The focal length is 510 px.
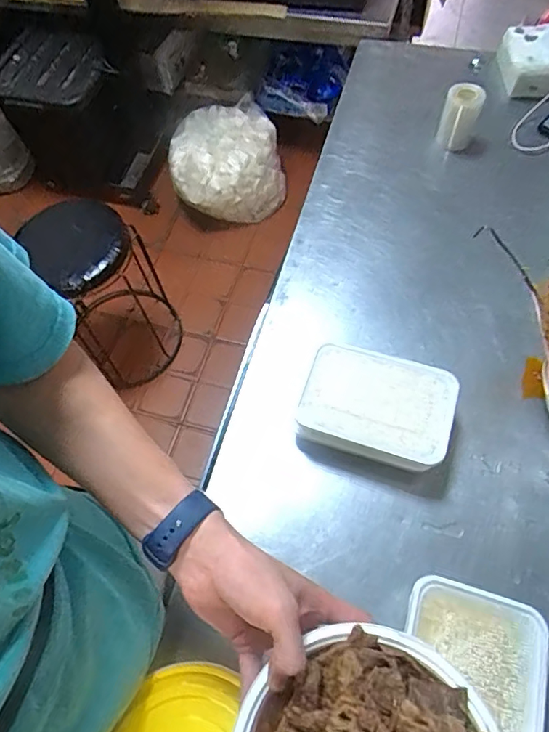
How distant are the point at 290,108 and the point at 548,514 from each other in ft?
5.437

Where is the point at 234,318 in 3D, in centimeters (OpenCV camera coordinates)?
(-13.6, -16.0, 172.4)

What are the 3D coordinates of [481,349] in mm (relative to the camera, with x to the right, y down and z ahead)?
(271, -21, 671)

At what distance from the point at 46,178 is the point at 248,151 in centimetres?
71.8

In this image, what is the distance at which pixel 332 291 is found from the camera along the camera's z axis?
0.717 metres

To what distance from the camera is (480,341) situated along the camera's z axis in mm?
678

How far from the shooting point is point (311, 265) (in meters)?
0.737

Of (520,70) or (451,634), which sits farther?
(520,70)

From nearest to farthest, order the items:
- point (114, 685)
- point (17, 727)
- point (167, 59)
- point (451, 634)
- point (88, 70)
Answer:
point (17, 727)
point (114, 685)
point (451, 634)
point (88, 70)
point (167, 59)

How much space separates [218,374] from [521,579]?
3.716 feet

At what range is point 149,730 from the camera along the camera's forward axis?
1.412ft

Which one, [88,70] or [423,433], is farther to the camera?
[88,70]

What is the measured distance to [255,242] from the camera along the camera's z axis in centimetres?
186.8

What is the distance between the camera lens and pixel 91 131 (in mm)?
1831

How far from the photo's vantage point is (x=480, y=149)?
0.878m

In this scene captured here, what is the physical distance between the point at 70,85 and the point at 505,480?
1646 millimetres

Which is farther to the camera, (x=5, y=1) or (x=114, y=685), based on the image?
(x=5, y=1)

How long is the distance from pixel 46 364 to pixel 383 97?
2.794ft

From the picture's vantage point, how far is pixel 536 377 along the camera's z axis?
2.079ft

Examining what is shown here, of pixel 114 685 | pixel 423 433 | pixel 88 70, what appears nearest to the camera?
pixel 114 685

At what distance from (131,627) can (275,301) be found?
1.460 feet

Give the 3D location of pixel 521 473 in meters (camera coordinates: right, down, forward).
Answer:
(0.284, 0.123, 0.587)

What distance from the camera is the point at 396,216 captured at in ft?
2.594
